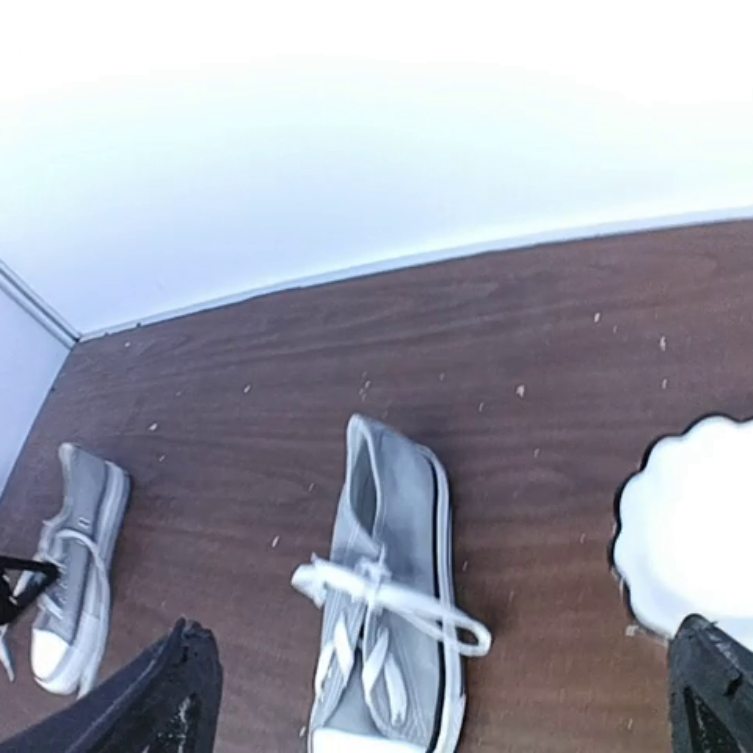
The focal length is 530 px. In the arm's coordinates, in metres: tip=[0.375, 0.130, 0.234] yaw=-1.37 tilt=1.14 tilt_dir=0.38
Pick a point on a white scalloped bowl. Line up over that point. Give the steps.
White scalloped bowl: at (736, 510)
Where the gripper would land: (584, 704)
Error right in the image ≈ 0.102 m
Error up in the image ≈ 0.086 m
Image right, in the arm's axes = (cos(yaw), sin(yaw)) = (cos(-1.37), sin(-1.37)) = (0.199, -0.980)
Image up, in the arm's axes = (-sin(yaw), cos(yaw)) = (0.980, 0.199)
Move = error right × image right + error up × image up = 0.102 × (0.199, -0.980) + 0.086 × (0.980, 0.199) = (0.105, -0.083) m
Target = tip + move = (0.375, 0.130) + (0.105, -0.083) = (0.480, 0.047) m
Length of the move = √(0.105² + (-0.083)²) = 0.134 m
Lined up before moving (within 0.02 m)? 0.134 ≥ 0.02, so no
